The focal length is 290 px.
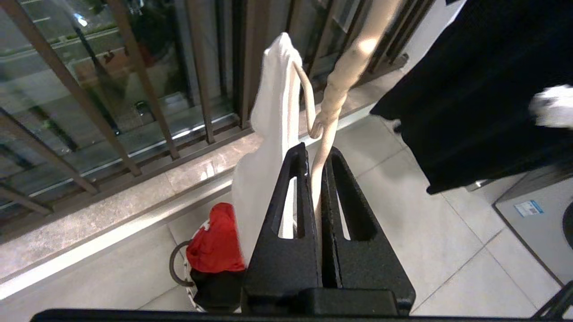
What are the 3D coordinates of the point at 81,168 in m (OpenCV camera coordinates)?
(-0.599, 0.009, 0.844)

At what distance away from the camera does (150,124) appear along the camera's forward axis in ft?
2.806

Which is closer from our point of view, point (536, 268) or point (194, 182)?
point (194, 182)

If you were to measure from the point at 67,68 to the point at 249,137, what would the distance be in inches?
24.93

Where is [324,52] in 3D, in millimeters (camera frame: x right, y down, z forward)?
(138, -403, 1030)

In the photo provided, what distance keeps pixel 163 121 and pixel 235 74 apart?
9.85 inches

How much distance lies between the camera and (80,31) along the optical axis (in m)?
0.530

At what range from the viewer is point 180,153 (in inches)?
39.21

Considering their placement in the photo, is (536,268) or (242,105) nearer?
(242,105)

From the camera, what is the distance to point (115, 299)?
41.14 inches

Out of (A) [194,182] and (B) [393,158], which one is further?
(B) [393,158]

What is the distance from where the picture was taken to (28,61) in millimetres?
522

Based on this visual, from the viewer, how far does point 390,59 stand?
1.330 m

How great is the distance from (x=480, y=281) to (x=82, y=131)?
1.660 meters

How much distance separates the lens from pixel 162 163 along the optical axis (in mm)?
978

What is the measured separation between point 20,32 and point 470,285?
1.712m

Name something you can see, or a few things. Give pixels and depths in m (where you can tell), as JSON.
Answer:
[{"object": "garment", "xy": [268, 134]}, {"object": "red cloth", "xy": [215, 241], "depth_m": 0.853}]

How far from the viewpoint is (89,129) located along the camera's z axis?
0.738m
